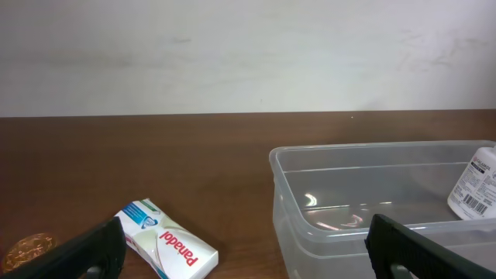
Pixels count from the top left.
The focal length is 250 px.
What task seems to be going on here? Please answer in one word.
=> Sorting
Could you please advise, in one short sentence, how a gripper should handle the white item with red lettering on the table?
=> Grip it gently by its opposite sides so it isn't crushed.
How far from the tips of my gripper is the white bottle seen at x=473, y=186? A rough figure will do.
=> 36cm
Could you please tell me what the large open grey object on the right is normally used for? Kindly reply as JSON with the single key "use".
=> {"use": "storing or carrying items"}
